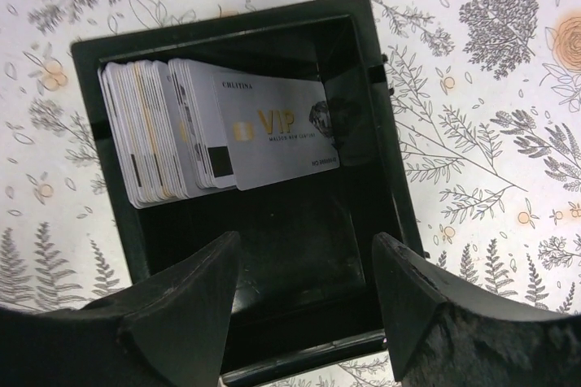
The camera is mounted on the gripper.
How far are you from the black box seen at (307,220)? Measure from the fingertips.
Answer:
7.4 centimetres
